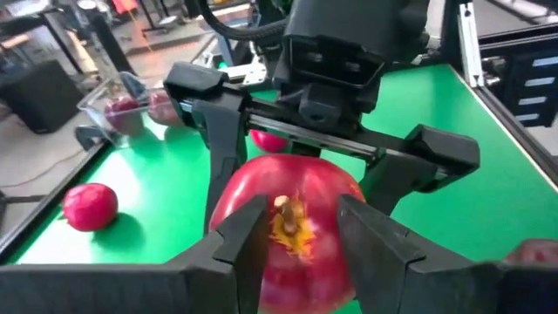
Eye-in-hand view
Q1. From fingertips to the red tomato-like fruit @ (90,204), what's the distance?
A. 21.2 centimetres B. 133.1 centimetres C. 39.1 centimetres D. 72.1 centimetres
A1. C. 39.1 centimetres

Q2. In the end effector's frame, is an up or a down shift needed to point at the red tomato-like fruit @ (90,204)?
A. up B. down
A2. B. down

